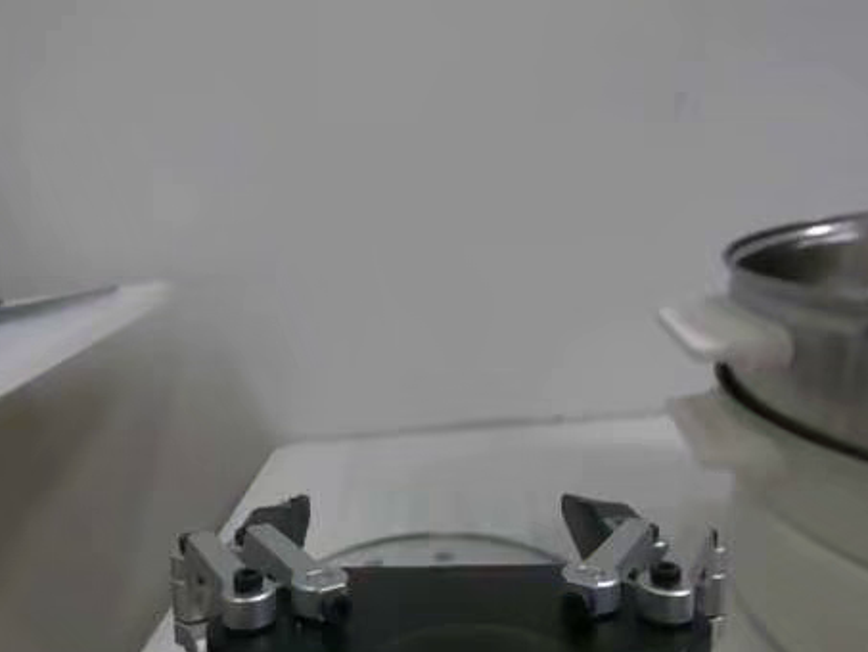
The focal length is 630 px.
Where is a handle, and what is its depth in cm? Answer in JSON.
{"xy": [725, 334], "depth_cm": 31.4}
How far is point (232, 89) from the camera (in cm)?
62.0
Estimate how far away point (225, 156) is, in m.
0.641
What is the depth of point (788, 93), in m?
0.571
